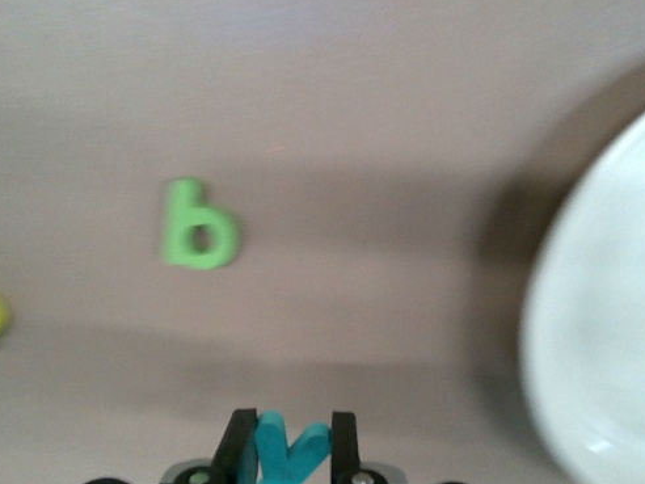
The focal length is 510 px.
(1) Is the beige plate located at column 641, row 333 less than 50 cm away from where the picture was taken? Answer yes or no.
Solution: yes
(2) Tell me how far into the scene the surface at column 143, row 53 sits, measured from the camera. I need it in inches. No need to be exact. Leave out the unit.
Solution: 7
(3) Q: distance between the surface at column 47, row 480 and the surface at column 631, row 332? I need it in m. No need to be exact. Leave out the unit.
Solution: 0.26
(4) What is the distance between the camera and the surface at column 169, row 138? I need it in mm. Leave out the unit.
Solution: 185
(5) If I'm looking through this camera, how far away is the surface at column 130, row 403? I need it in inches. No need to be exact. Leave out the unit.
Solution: 8
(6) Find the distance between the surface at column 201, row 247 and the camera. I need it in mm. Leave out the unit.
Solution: 195
